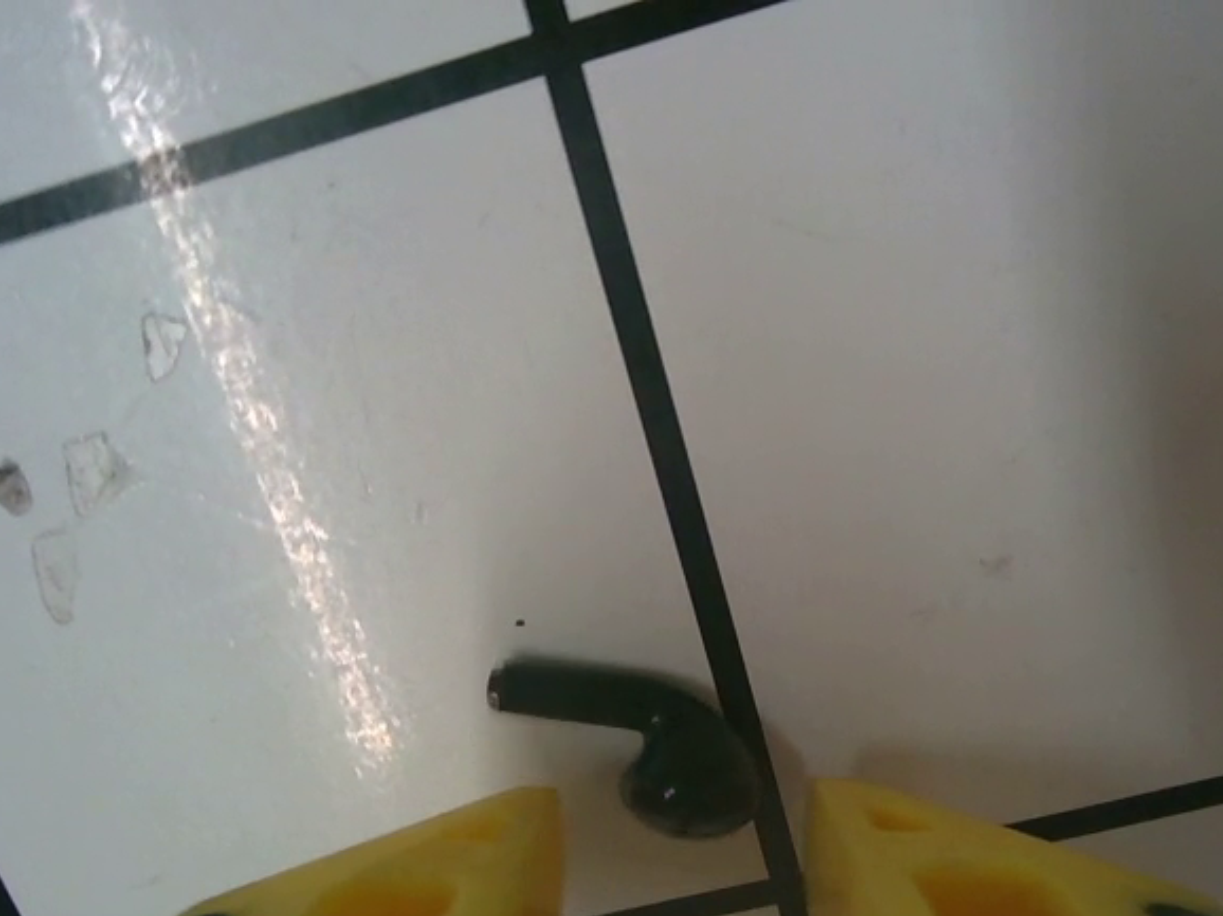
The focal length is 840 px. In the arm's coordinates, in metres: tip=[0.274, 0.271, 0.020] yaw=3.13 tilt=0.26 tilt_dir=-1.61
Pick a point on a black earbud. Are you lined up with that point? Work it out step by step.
Black earbud: at (659, 743)
Where the gripper would land: (679, 818)
Error right in the picture ≈ -0.002 m
Error up in the picture ≈ 0.008 m
Picture right, in the arm's axes = (cos(yaw), sin(yaw)) = (cos(3.13), sin(3.13)) = (-1.000, 0.012)
Picture up, in the arm's axes = (-sin(yaw), cos(yaw)) = (-0.012, -1.000)
Move = error right × picture right + error up × picture up = -0.002 × (-1.000, 0.012) + 0.008 × (-0.012, -1.000) = (0.002, -0.008) m
Target = tip + move = (0.274, 0.271) + (0.002, -0.008) = (0.276, 0.263) m
Length of the move = √(0.002² + (-0.008)²) = 0.008 m
Lined up (within 0.02 m)? 0.008 < 0.02, so yes
